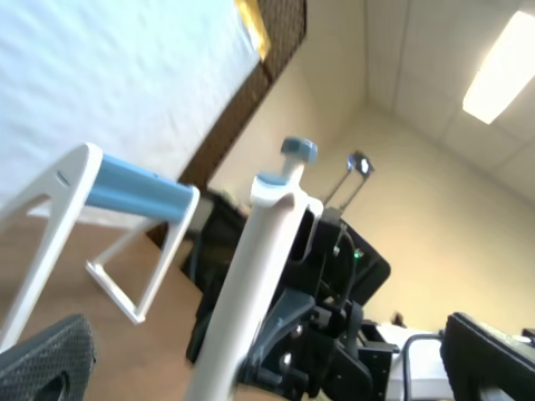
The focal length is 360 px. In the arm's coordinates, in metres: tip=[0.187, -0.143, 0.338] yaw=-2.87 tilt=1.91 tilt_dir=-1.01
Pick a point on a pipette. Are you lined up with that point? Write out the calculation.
Pipette: pixel (255, 277)
Going straight down, the gripper lands: below the picture
Error right in the picture ≈ -0.004 m
Error up in the picture ≈ 0.071 m
Picture right, in the arm's axes = (cos(yaw), sin(yaw)) = (cos(-2.87), sin(-2.87)) = (-0.963, -0.268)
Picture up, in the arm's axes = (-sin(yaw), cos(yaw)) = (0.268, -0.963)
Move = error right * picture right + error up * picture up = -0.004 * (-0.963, -0.268) + 0.071 * (0.268, -0.963) = (0.023, -0.067) m
Goal = tip + move = (0.187, -0.143) + (0.023, -0.067) = (0.210, -0.210) m
Distance to move = sqrt(0.023^2 + (-0.067)^2) = 0.071 m
Lined up (within 0.02 m)? 0.071 >= 0.02, so no
